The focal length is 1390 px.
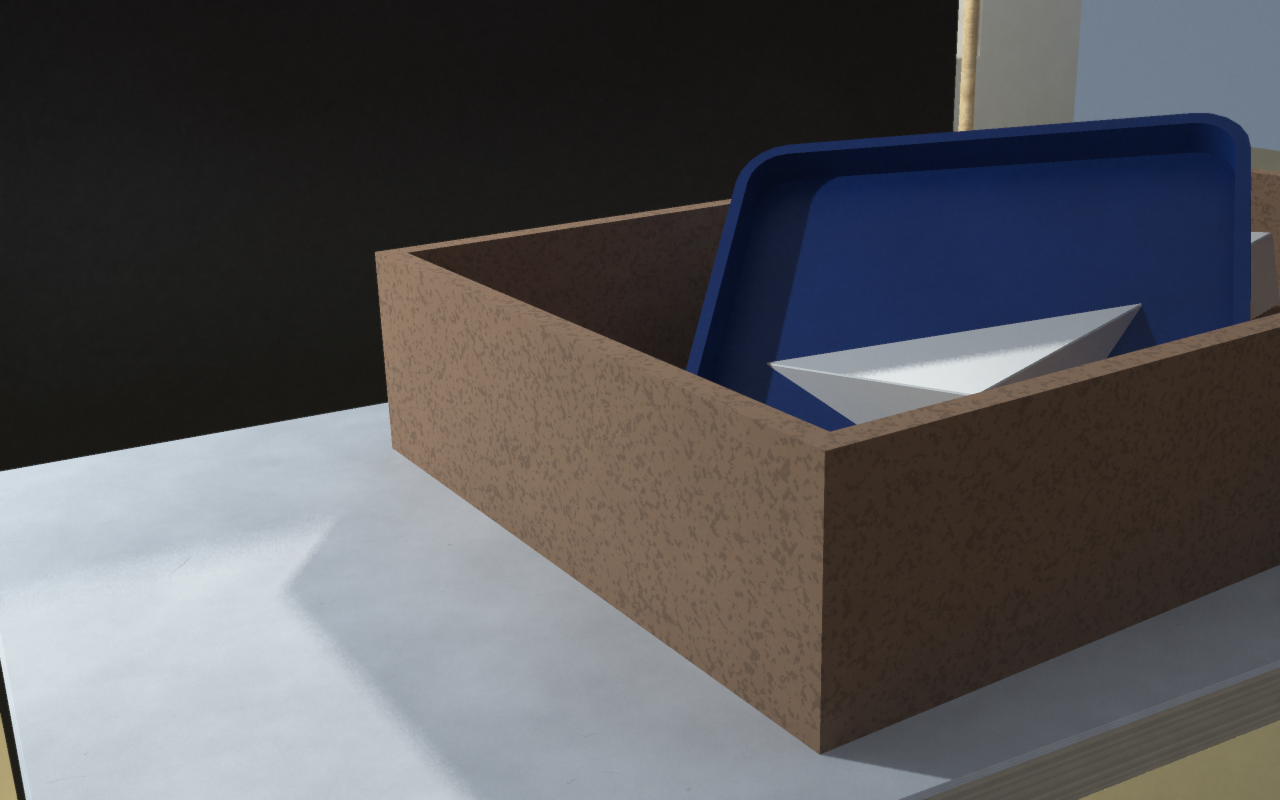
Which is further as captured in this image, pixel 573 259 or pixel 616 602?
pixel 573 259

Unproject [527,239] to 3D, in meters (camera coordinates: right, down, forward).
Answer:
(-0.067, -0.096, 0.834)

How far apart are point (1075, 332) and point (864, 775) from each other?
316 mm

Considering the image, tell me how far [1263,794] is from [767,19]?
3.349ft

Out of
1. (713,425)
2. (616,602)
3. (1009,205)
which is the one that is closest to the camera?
(713,425)

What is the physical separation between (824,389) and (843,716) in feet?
0.93

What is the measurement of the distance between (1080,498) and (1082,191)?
298mm

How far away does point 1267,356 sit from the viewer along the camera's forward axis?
23.84 inches

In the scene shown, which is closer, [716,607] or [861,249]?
[716,607]

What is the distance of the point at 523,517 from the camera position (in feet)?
2.29

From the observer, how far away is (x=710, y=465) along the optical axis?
1.772 ft

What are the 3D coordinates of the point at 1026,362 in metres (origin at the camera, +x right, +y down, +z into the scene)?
(0.194, -0.019, 0.701)

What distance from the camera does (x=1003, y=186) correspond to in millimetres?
822

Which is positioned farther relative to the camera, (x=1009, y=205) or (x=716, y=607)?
(x=1009, y=205)

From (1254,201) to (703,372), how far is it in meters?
0.45

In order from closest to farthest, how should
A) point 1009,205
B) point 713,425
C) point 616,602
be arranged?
point 713,425 < point 616,602 < point 1009,205

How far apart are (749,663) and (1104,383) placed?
0.18 metres

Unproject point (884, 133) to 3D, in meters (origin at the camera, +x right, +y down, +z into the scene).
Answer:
(0.239, -0.261, 1.362)

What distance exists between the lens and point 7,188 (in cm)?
101.2

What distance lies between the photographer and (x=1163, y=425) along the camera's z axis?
578 millimetres

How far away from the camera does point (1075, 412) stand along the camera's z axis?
1.786 ft

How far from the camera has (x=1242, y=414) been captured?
0.61m

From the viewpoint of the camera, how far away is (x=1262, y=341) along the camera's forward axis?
1.970 feet
